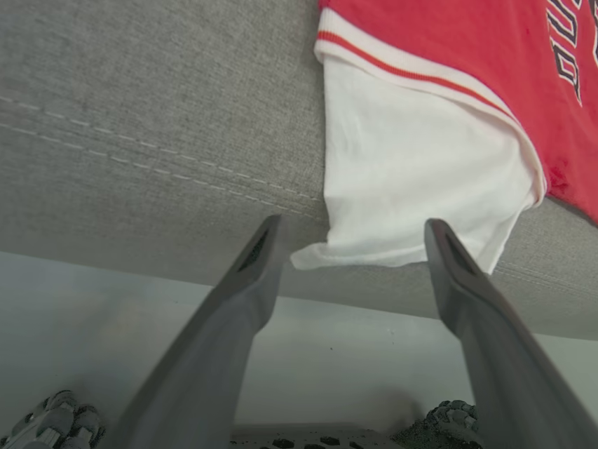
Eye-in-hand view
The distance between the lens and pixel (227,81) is 11.6 centimetres.
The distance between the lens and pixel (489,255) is 15.8 centimetres.
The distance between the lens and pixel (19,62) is 9.5 centimetres.
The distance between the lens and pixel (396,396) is 54.0 centimetres.
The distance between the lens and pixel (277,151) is 12.8 centimetres.
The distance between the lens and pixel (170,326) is 40.9 centimetres.
